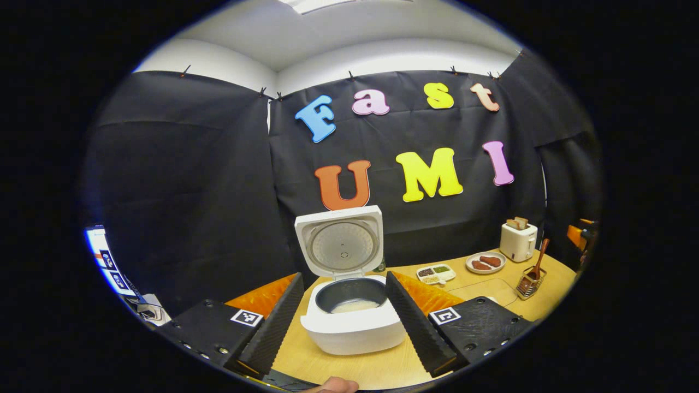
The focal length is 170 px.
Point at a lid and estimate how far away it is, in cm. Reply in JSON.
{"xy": [338, 233], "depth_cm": 45.0}
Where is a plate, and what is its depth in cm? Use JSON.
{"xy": [474, 257], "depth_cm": 60.6}
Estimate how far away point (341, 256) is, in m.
0.468
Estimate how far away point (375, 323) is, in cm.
21.6
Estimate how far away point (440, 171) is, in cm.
79.0
